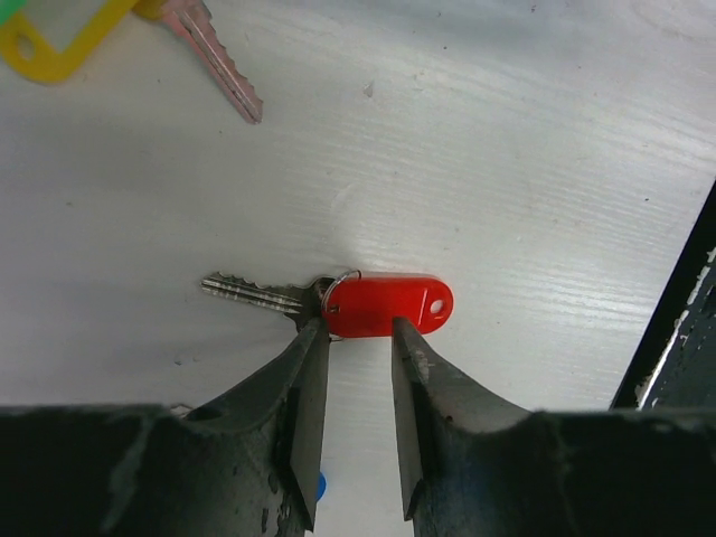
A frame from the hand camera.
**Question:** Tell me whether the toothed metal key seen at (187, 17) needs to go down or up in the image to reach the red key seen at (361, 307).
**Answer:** down

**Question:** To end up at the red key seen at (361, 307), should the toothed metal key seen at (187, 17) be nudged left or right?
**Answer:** right

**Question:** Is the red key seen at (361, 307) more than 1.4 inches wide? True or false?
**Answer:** false

